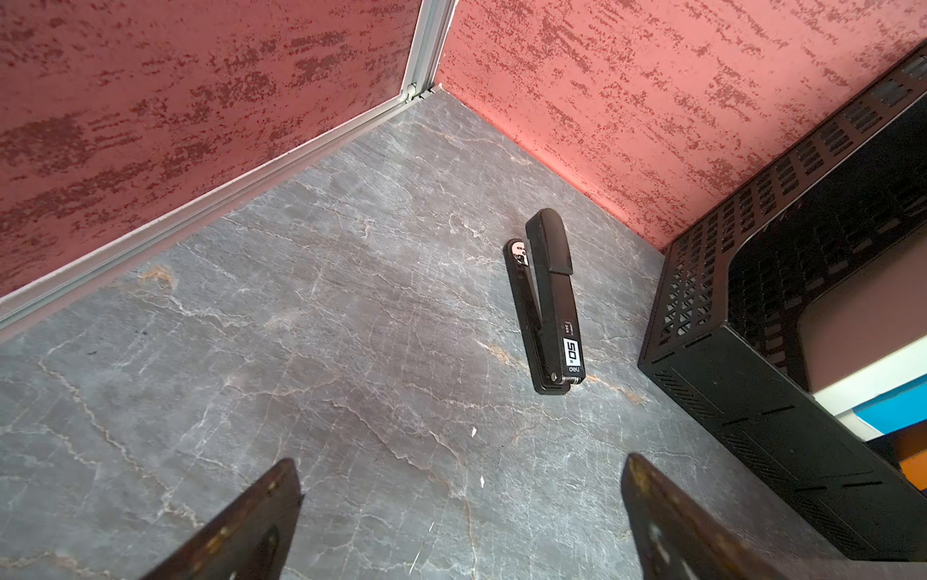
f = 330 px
Exercise: find the lateral displacement from the fingertips to the black stapler.
A) left 7.5 centimeters B) right 7.5 centimeters
Answer: B) right 7.5 centimeters
From the fingertips, how far forward (along the gripper axis) is the black stapler?
A) 63.9 centimeters B) 124.5 centimeters C) 16.8 centimeters D) 32.8 centimeters
Answer: C) 16.8 centimeters
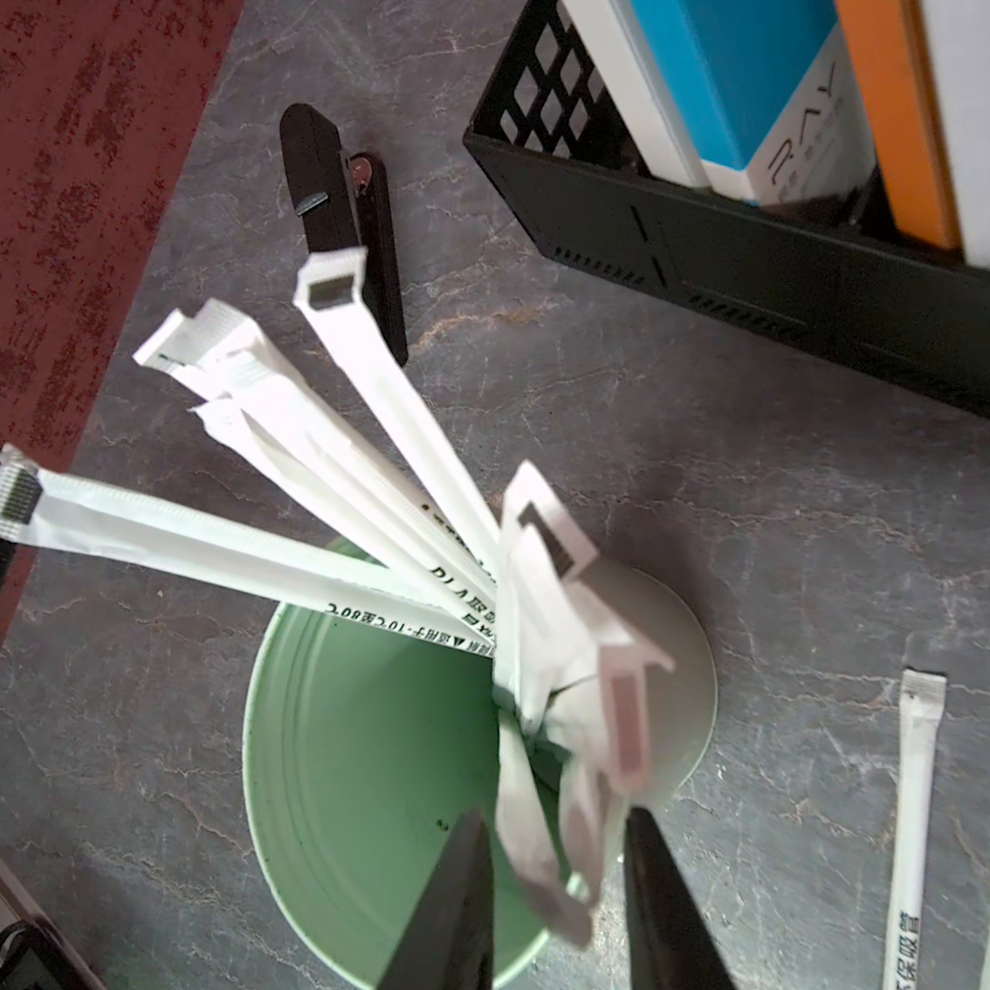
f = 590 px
Exercise: find the lateral displacement from the fingertips to the black stapler @ (342, 198).
A) right 13.2 centimeters B) left 13.2 centimeters
Answer: B) left 13.2 centimeters
From the fingertips, how far forward (along the gripper axis) is the mint-green cup @ (351, 726)?
A) 4.3 centimeters B) 7.6 centimeters C) 13.5 centimeters D) 24.0 centimeters
Answer: B) 7.6 centimeters
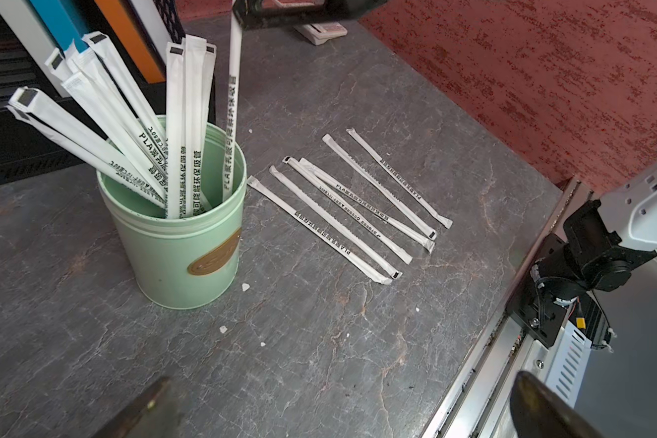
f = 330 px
Exercise: find the lateral displacement from the fingertips to the storage container @ (180, 261).
A) left 13.4 centimeters B) right 13.4 centimeters
Answer: A) left 13.4 centimeters
From the fingertips, how far forward (along the gripper axis) is the storage container @ (180, 261)?
A) 16.3 centimeters B) 28.9 centimeters C) 5.1 centimeters D) 9.1 centimeters
Answer: A) 16.3 centimeters
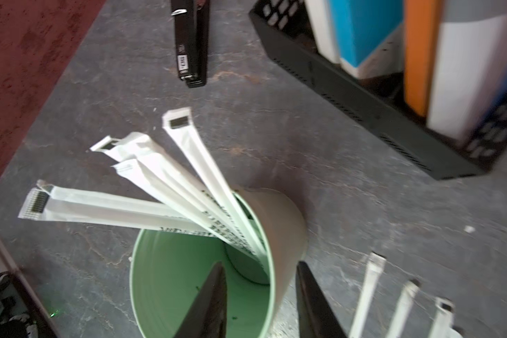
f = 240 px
Exercise: find the lateral displacement from the fingertips to the mint-green cup @ (164, 283).
A) left 7.8 centimeters B) right 7.8 centimeters
Answer: A) left 7.8 centimeters
From the fingertips, how far forward (along the gripper axis) is the mint-green cup @ (164, 283)?
A) 2.6 centimeters B) 5.7 centimeters
Answer: B) 5.7 centimeters
